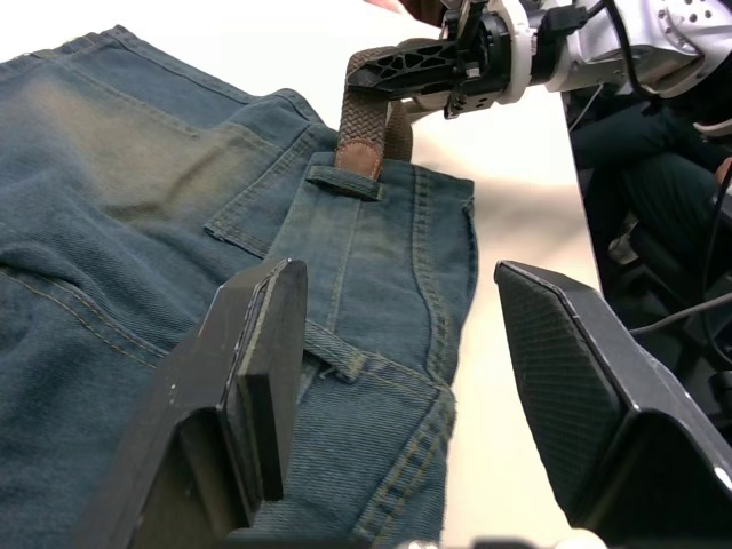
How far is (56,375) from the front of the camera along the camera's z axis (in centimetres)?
17.3

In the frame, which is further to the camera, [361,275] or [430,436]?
[361,275]

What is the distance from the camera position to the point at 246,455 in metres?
0.061

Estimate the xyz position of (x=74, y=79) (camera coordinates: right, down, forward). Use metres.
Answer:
(-0.209, -0.141, 0.323)

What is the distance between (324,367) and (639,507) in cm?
15.1

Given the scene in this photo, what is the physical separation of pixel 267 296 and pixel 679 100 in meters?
0.366

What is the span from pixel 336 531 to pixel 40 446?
0.362ft

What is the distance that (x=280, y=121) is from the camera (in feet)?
1.136

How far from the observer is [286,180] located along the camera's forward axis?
30.2 cm

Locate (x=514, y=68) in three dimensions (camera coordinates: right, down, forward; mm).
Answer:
(97, -132, 284)

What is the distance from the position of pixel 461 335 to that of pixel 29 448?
0.204 metres

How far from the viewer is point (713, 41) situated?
0.272 metres

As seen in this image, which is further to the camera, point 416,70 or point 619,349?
point 416,70

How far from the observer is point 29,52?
333mm

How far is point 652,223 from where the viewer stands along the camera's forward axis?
90.4 cm

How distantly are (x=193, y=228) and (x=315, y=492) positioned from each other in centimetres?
15.4

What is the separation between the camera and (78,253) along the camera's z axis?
210mm

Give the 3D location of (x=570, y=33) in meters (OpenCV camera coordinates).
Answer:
(0.130, -0.151, 0.277)

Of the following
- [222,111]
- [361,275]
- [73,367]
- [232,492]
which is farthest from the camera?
[222,111]

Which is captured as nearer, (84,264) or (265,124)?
(84,264)

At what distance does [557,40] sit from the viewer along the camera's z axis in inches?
11.06

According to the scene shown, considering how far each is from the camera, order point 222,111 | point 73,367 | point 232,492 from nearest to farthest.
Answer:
point 232,492 → point 73,367 → point 222,111

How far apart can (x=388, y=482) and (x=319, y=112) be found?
311mm
